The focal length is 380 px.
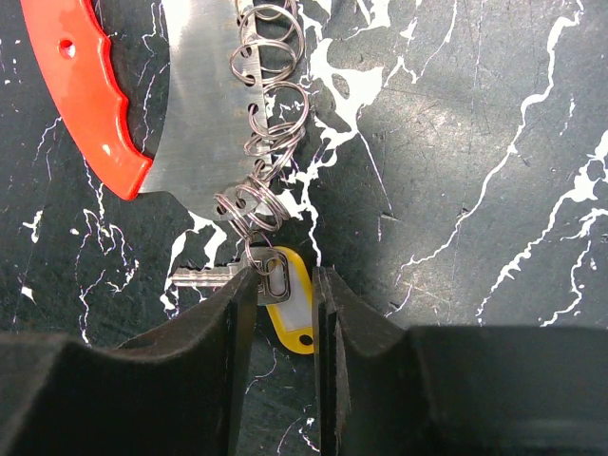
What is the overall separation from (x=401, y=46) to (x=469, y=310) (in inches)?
4.04

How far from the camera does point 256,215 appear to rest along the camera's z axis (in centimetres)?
15.1

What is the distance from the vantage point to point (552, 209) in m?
0.135

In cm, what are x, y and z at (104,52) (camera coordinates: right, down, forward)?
(-7.6, -6.8, 14.1)

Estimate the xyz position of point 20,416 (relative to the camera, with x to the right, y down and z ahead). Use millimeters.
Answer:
(-23, 15, 30)

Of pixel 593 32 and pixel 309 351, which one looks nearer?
pixel 593 32

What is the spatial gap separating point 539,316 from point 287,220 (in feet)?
0.346

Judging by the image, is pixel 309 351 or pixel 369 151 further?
pixel 309 351

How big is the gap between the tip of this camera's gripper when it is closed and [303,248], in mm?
13

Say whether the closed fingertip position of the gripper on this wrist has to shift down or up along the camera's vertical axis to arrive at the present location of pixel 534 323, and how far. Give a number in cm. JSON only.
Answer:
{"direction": "down", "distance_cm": 1.9}

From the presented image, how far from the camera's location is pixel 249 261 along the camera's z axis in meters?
0.153

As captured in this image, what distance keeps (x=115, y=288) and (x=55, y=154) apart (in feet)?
0.206

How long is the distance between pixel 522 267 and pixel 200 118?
136 mm

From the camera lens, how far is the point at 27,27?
0.459 feet

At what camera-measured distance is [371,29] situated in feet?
0.423

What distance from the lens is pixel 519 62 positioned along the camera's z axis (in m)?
0.125

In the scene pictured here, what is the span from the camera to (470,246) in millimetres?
142

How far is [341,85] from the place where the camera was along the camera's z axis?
135 mm

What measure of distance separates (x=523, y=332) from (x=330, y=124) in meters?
0.115

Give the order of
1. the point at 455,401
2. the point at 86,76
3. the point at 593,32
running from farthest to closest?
the point at 86,76
the point at 593,32
the point at 455,401

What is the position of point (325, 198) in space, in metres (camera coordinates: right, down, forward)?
(0.008, -0.013, 0.145)

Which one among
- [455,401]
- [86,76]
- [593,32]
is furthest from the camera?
[86,76]

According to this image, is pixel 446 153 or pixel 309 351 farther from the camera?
pixel 309 351

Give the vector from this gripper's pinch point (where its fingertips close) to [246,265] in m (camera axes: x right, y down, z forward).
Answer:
(-0.016, -0.003, 0.005)

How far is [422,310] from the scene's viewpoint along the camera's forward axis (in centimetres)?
15.1

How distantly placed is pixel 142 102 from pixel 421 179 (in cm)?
11.2

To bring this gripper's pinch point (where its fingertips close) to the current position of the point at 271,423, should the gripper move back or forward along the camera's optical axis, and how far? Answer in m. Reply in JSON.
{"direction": "forward", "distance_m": 0.025}
